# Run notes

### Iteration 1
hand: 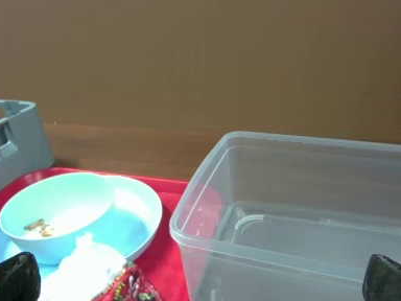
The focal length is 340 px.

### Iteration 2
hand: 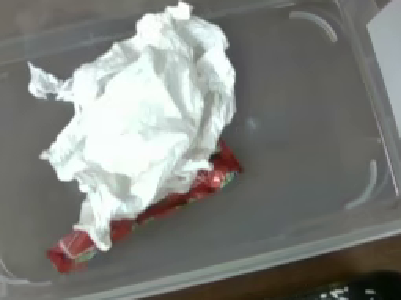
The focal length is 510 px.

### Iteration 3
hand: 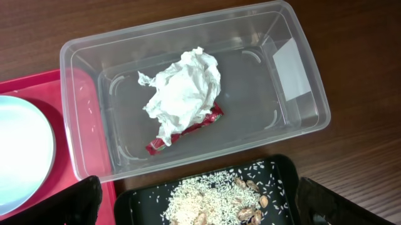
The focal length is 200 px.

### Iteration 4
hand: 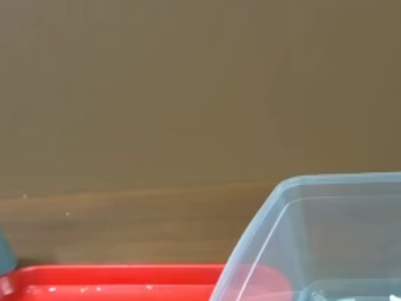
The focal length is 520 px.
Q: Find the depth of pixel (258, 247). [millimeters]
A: 312 millimetres.
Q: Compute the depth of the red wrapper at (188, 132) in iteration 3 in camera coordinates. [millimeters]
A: 323 millimetres.
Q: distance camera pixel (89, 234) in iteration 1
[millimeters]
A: 313 millimetres.
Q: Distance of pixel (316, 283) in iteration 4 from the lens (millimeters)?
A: 400 millimetres.
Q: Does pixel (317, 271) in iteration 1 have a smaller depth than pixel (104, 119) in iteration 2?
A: Yes.
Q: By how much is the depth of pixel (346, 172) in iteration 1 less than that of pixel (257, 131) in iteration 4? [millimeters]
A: 260 millimetres.
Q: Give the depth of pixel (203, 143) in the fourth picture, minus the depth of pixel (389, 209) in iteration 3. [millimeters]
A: 316 millimetres.
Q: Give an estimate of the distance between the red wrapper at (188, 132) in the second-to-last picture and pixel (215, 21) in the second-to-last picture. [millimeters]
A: 170 millimetres.
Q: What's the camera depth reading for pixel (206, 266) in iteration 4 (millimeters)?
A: 454 millimetres.
